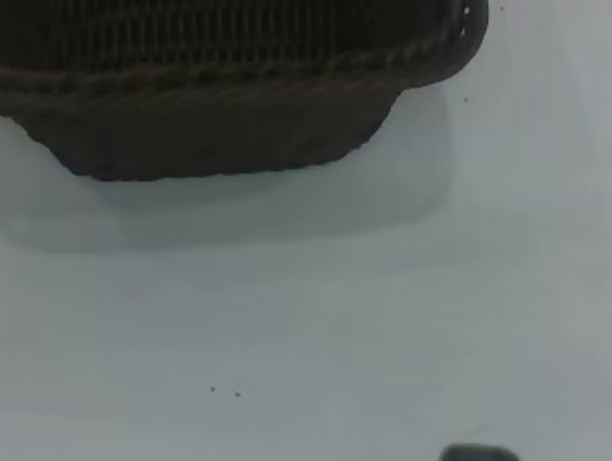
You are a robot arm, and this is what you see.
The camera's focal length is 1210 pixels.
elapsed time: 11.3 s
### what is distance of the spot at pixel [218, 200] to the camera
512 mm.

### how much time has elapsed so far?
11.3 s have elapsed.

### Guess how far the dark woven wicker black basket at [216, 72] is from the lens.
409 mm.

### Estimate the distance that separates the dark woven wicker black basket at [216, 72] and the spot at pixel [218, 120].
33 mm.

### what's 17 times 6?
17 times 6 is 102.

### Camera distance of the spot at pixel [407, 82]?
424 mm.

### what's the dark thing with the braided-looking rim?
It's a dark woven basket.

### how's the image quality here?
Dim and a bit soft.

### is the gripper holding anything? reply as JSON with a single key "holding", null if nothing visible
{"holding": null}

